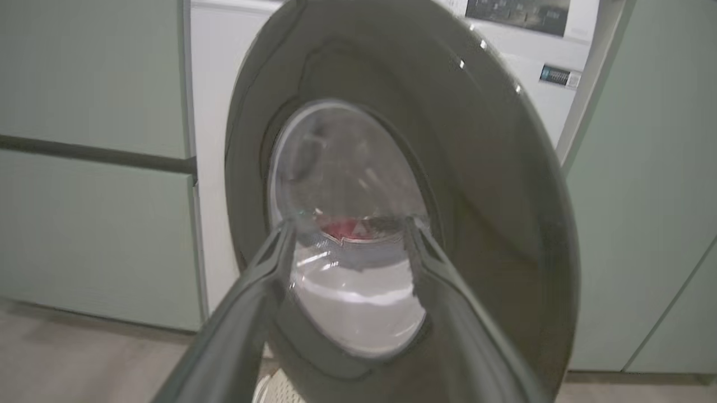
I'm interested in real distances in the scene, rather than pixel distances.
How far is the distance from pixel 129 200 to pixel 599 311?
1.01 meters

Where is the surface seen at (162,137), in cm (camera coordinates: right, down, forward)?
(-32.3, -9.2, 45.0)

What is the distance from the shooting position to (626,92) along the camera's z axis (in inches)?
16.94

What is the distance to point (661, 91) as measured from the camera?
0.43 metres

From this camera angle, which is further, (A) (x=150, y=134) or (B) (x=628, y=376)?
(B) (x=628, y=376)

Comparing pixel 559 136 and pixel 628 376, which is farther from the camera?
pixel 628 376

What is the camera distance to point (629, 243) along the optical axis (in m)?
0.53

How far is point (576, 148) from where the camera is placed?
45.7 centimetres

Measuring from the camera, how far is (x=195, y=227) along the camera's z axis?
522mm

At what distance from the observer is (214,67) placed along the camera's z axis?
40.8 cm

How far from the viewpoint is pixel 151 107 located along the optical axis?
43.1cm

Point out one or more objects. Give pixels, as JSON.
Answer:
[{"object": "door", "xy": [493, 168]}]

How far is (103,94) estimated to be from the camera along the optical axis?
424mm

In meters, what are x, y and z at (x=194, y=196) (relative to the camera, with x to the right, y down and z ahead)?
(-0.295, 0.006, 0.497)

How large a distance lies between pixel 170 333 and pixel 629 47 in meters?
1.15

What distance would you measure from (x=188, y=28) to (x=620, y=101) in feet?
2.26

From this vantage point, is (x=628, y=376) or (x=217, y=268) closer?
(x=217, y=268)

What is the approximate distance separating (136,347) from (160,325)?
13.3cm
